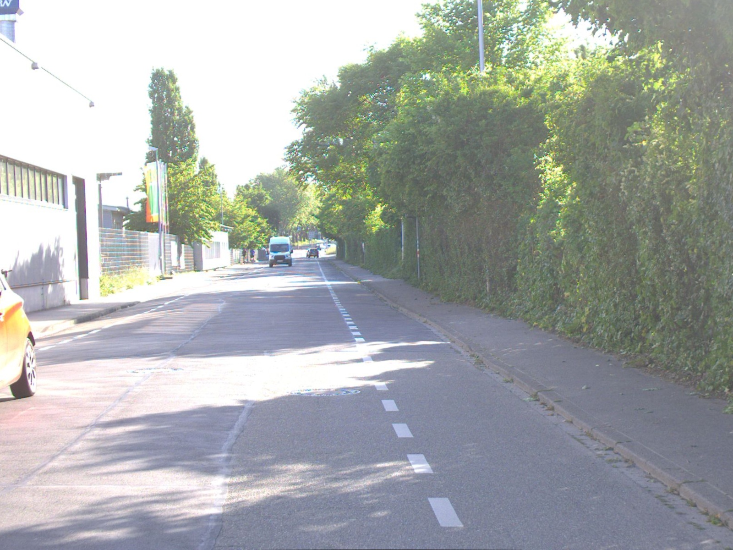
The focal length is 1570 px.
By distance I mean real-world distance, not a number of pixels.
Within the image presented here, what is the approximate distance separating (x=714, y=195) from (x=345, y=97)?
43656 millimetres

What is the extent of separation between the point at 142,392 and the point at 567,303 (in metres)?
11.2

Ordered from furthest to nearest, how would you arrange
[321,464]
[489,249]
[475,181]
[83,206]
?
[83,206], [489,249], [475,181], [321,464]

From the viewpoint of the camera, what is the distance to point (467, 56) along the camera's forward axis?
118 feet

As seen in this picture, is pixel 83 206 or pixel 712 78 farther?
pixel 83 206

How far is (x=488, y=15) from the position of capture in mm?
36312

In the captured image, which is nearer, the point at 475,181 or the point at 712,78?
the point at 712,78

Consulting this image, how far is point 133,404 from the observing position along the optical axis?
1523cm

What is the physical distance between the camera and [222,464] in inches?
431

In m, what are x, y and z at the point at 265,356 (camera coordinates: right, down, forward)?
(-1.39, 1.11, 21.54)

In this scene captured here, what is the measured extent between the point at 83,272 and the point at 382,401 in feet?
121

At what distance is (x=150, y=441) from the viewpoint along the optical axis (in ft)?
39.8

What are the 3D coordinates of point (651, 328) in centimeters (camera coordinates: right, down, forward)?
(342, 64, 1880)

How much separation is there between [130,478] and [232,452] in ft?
5.37

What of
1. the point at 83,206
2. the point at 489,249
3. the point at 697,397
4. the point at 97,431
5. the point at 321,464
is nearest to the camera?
the point at 321,464

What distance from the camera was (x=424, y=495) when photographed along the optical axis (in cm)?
969

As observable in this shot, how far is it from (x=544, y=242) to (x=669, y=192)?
1276 cm

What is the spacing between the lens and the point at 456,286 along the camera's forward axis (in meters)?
45.9

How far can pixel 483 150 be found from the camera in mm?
31368

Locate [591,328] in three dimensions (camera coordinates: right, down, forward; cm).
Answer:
(323, 77, 2255)

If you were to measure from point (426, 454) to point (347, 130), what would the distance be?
47.7 m

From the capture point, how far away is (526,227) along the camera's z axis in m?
31.3

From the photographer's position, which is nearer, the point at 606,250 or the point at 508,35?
the point at 606,250
